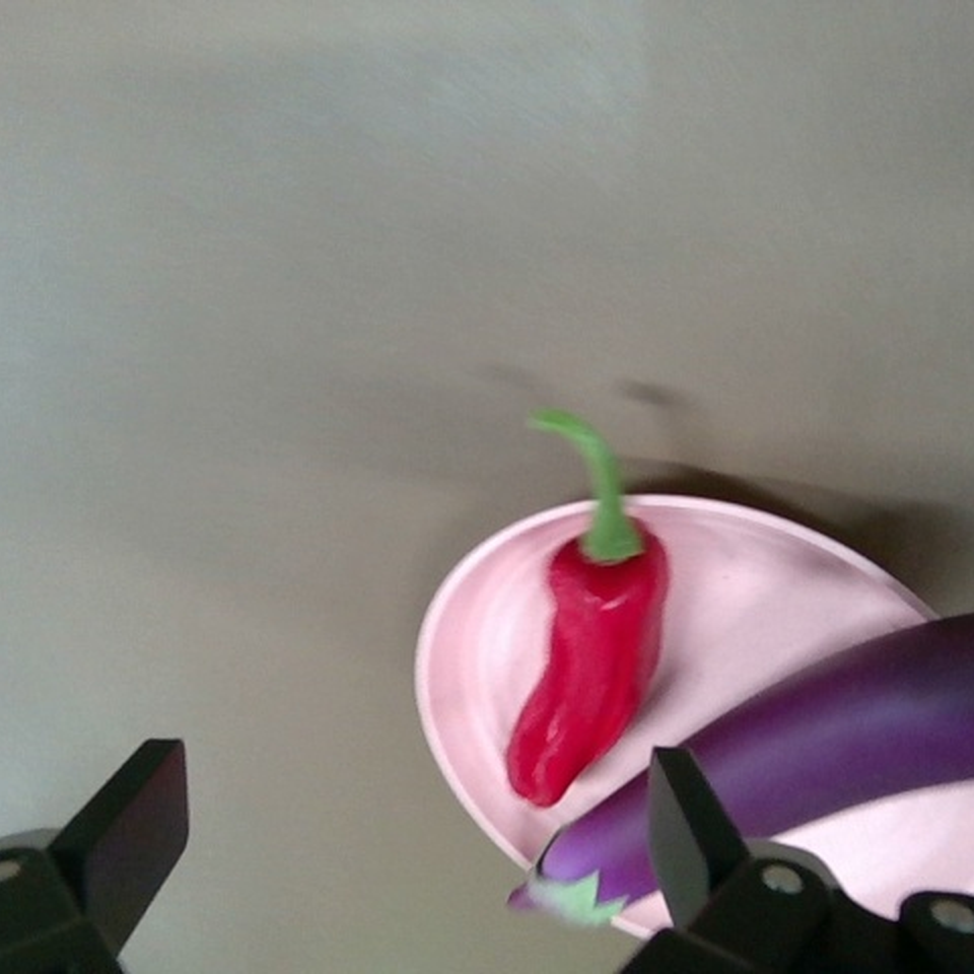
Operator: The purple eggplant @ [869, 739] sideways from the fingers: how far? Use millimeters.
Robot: Right 113 mm
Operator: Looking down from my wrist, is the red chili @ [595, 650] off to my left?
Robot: No
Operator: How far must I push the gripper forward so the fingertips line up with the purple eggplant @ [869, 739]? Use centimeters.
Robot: Around 3.5 cm
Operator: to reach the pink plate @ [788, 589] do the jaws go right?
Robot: Yes
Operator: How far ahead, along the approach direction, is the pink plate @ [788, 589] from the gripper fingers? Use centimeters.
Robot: Around 8.6 cm
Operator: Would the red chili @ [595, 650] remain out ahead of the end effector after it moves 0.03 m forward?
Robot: Yes
